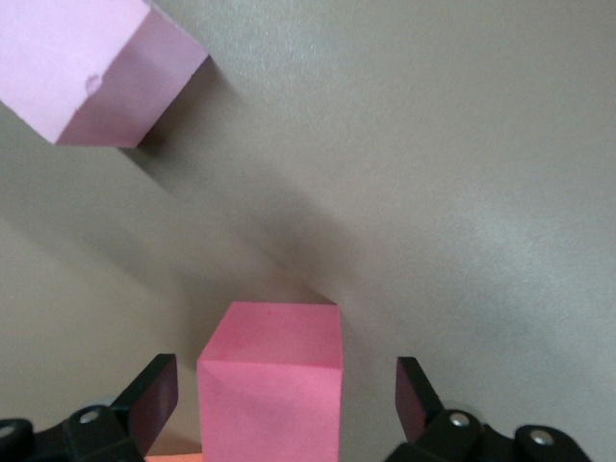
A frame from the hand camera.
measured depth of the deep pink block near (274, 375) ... 15.0 cm
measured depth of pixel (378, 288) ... 20.2 cm
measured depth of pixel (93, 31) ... 12.7 cm
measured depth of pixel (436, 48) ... 17.4 cm
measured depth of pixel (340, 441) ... 22.7 cm
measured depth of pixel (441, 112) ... 18.0 cm
